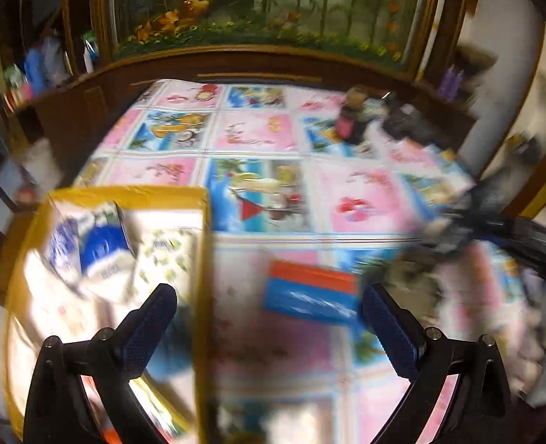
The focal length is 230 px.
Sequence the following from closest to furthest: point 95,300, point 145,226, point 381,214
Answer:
point 95,300, point 145,226, point 381,214

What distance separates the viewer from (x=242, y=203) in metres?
0.265

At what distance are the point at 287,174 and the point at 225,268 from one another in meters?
0.155

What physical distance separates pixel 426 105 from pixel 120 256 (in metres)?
1.587

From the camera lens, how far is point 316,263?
0.747ft

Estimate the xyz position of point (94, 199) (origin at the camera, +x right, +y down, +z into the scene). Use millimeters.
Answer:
(-202, -26, 200)

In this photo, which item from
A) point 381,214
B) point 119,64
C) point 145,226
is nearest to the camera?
point 145,226

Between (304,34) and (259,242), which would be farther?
(304,34)

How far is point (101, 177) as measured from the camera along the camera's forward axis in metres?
0.261

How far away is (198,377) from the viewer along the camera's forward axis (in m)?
0.132

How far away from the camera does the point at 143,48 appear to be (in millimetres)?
813

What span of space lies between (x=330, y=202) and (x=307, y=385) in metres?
0.209

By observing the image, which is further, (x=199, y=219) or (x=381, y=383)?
(x=199, y=219)

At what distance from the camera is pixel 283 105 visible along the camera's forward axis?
17.07 inches

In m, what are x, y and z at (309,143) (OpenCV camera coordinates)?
(0.060, -0.128, 0.354)

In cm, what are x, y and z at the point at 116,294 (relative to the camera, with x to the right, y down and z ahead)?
(-13.8, 6.4, 16.0)

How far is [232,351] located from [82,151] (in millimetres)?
423

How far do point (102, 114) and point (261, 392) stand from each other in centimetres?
155.5

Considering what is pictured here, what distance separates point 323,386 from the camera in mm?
155

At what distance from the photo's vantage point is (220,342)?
17.2cm

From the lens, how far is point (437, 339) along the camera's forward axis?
0.058 m

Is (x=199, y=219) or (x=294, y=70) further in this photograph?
(x=294, y=70)

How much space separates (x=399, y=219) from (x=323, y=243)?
0.416ft
